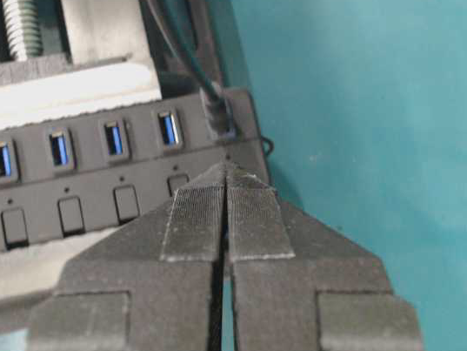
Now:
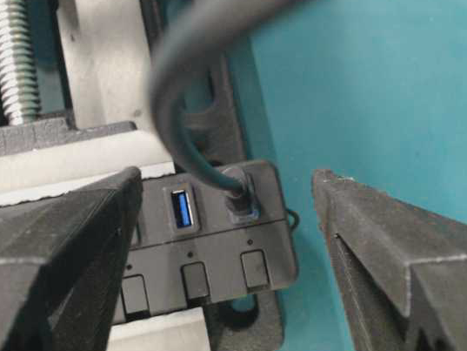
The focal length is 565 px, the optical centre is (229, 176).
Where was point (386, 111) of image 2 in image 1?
[354, 59]
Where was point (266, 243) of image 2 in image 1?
[242, 159]
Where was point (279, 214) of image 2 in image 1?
[253, 133]
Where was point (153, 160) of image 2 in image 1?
[142, 88]
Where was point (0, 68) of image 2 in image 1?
[6, 13]
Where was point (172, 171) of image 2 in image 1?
[159, 97]
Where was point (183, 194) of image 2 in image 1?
[168, 117]
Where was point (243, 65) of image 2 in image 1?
[225, 20]
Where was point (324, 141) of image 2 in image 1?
[298, 87]
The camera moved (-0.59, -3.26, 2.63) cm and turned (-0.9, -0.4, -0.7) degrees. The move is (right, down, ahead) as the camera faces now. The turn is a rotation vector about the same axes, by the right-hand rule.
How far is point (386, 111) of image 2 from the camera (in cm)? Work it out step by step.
Same point in image 1: (354, 59)
Lens distortion: small
Corrected for the turn = (354, 59) rotated by (0.9, 0.4, 0.7) degrees = (360, 51)
Disparity in y = 51 - 111 = -60 px
Pixels from centre = 51 - 176 = -125 px
Depth = (focal length * move down - pixels from centre * move ahead) / disparity = (565 * (-3.26) - (-125) * 2.63) / (-60) = (-1841.9 - (-328.75)) / (-60) = -1513.15 / (-60) = 25.2 cm
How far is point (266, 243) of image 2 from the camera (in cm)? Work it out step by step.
Same point in image 1: (242, 159)
Lens distortion: small
Corrected for the turn = (242, 159) rotated by (0.9, 0.4, 0.7) degrees = (246, 150)
Disparity in y = 150 - 243 = -93 px
Pixels from centre = 150 - 176 = -26 px
Depth = (focal length * move down - pixels from centre * move ahead) / disparity = (565 * (-3.26) - (-26) * 2.63) / (-93) = (-1841.9 - (-68.38)) / (-93) = -1773.52 / (-93) = 19.1 cm
